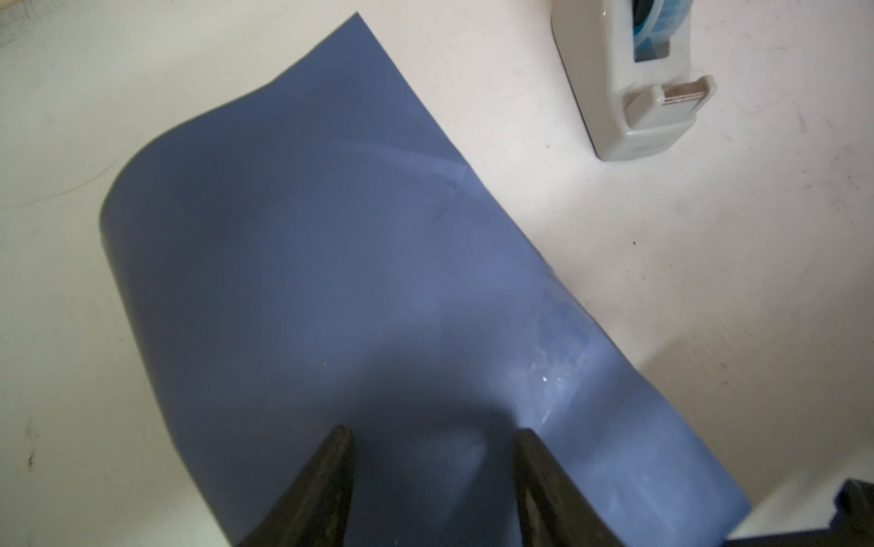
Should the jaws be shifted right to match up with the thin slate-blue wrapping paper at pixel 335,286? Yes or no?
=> no
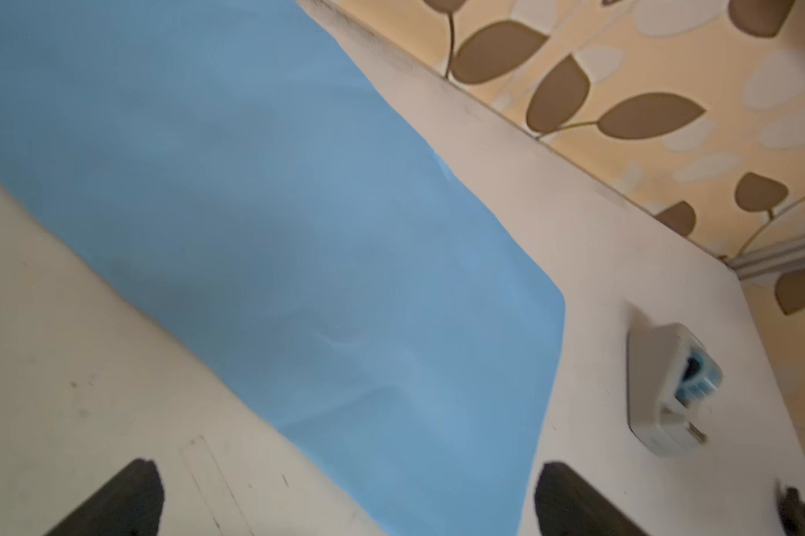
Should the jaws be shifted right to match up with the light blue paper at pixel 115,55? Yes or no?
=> no
